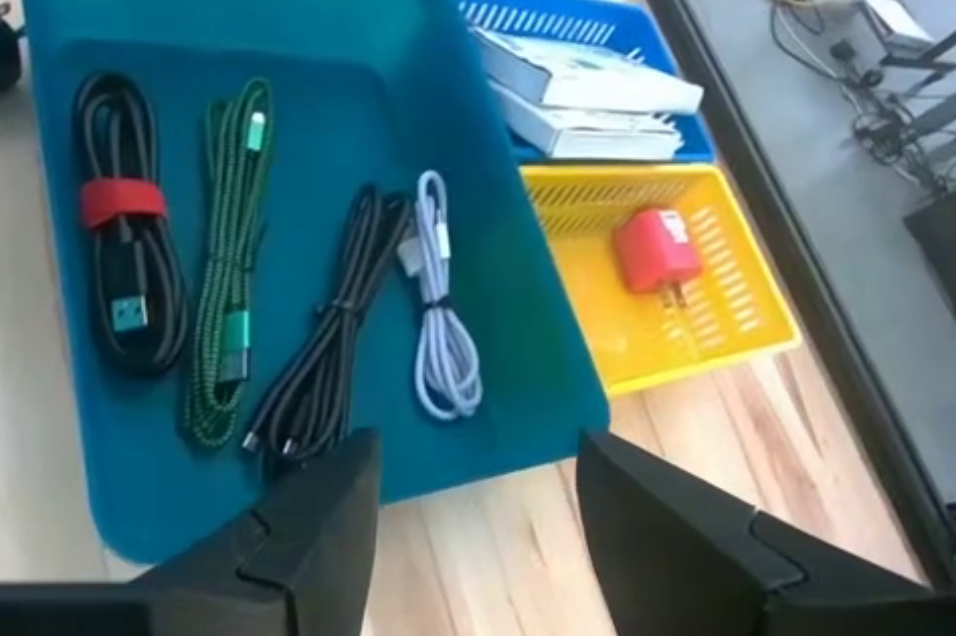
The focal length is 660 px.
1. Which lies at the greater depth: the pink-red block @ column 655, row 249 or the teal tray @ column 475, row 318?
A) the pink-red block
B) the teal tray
A
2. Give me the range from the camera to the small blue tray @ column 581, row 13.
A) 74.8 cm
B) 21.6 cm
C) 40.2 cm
C
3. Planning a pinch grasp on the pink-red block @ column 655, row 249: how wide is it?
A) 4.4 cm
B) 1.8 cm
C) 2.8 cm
A
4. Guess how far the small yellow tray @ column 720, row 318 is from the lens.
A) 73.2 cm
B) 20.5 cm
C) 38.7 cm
C
